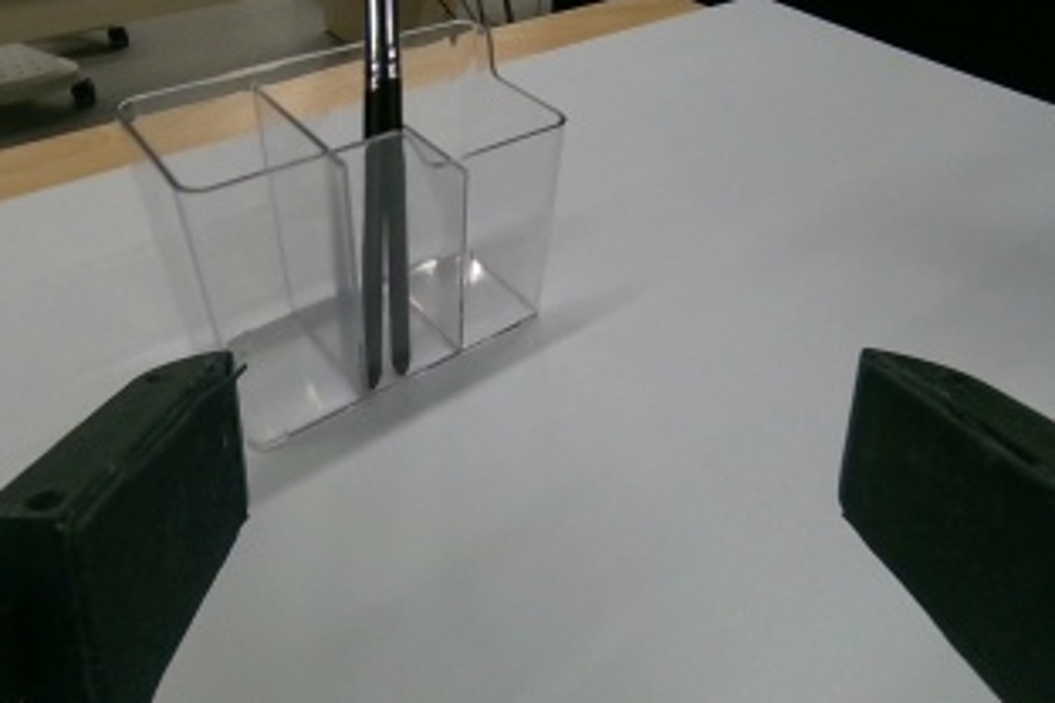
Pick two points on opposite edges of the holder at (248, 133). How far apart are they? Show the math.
True size ≈ 11.3 cm
Edges: (320, 56), (425, 370)
Apparent size = √((425 − 320)² + (370 − 56)²) = 331 px
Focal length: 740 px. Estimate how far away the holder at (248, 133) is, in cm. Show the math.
Depth = focal length × true size / apparent size = 740 × 11.3 / 331 = 25.3 cm
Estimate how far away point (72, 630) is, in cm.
6.3
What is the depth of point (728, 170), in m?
0.390
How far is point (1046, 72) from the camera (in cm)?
95.8
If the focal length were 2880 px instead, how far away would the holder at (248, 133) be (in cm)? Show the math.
Depth = focal length × true size / apparent size = 2880 × 11.3 / 331 = 98.3 cm
